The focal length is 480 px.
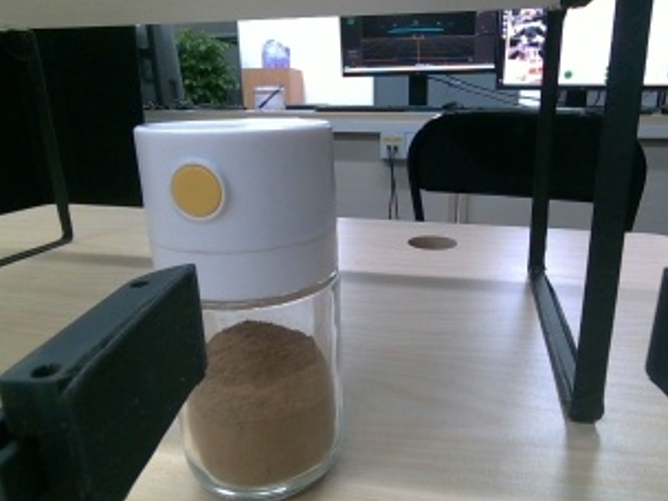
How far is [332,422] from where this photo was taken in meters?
0.176

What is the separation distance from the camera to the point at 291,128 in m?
0.133

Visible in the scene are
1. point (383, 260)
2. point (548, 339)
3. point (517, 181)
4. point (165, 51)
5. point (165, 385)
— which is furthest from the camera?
point (165, 51)

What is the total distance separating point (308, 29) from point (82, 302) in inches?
184.05

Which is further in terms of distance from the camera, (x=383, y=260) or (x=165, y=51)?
(x=165, y=51)

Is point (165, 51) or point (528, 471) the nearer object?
point (528, 471)

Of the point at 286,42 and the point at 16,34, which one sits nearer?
the point at 16,34

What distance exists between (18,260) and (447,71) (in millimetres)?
1656

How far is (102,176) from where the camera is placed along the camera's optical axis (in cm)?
150.4

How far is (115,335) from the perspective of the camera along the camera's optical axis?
67 millimetres

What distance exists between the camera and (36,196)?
157.3 cm

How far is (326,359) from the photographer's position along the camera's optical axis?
16.4 cm

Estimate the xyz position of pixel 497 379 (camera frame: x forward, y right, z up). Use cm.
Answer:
(23.9, 8.5, -6.6)

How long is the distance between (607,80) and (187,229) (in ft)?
0.502

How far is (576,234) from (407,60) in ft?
4.900

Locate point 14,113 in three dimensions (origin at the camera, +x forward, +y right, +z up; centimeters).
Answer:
(150.7, -93.9, 40.7)

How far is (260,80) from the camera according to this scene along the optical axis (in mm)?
4581

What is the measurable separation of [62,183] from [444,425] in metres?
0.459

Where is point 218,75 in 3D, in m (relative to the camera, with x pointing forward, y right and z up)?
(4.624, -1.070, 1.648)

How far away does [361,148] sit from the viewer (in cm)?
159.3

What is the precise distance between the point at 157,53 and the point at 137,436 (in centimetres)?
230.2

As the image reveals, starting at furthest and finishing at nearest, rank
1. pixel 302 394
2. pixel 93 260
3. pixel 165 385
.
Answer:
1. pixel 93 260
2. pixel 302 394
3. pixel 165 385

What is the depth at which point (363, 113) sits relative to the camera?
62.66 inches
